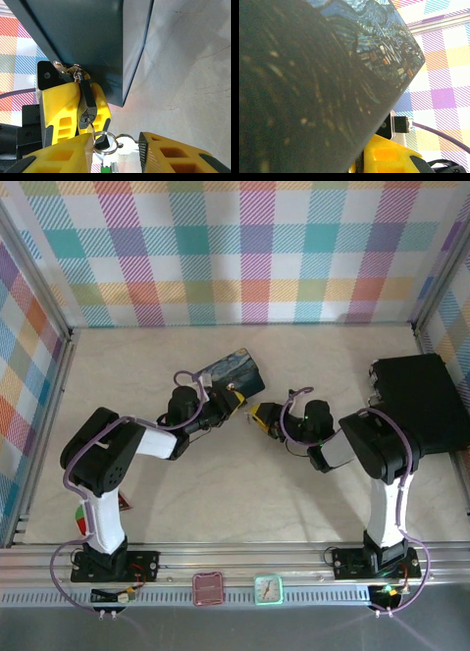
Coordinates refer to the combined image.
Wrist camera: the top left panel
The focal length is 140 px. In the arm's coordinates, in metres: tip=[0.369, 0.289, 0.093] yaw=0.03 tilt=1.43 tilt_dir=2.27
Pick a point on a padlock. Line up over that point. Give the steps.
Padlock: pixel (87, 108)
Spot straight below the gripper: (216, 140)
Offset right in the picture ~ -0.006 m
Offset up in the picture ~ 0.022 m
Picture right, in the arm's axes = (cos(yaw), sin(yaw)) = (cos(0.03), sin(0.03)) = (1.000, 0.030)
Picture up, in the arm's axes = (-sin(yaw), cos(yaw)) = (-0.030, 1.000)
Move = offset right * picture right + offset up * picture up = -0.006 * (1.000, 0.030) + 0.022 * (-0.030, 1.000) = (-0.007, 0.022) m
New position = tip + move = (0.369, 0.289) + (-0.007, 0.022) = (0.362, 0.311) m
Distance to move = sqrt((-0.007)**2 + 0.022**2) = 0.023 m
Lined up before moving (within 0.02 m)? 0.023 >= 0.02, so no
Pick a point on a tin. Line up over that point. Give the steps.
Tin: pixel (90, 36)
Spot straight below the gripper: (216, 140)
Offset right in the picture ~ 0.026 m (measured parallel to the ground, though from here the point appears left of the landing spot)
Offset up in the picture ~ 0.060 m
Picture right, in the arm's axes = (cos(yaw), sin(yaw)) = (cos(0.03), sin(0.03)) = (1.000, 0.030)
Picture up, in the arm's axes = (-sin(yaw), cos(yaw)) = (-0.030, 1.000)
Move = offset right * picture right + offset up * picture up = 0.026 * (1.000, 0.030) + 0.060 * (-0.030, 1.000) = (0.024, 0.061) m
New position = tip + move = (0.369, 0.289) + (0.024, 0.061) = (0.393, 0.350) m
Distance to move = sqrt(0.024**2 + 0.061**2) = 0.066 m
Lined up before moving (within 0.02 m)? 0.066 >= 0.02, so no
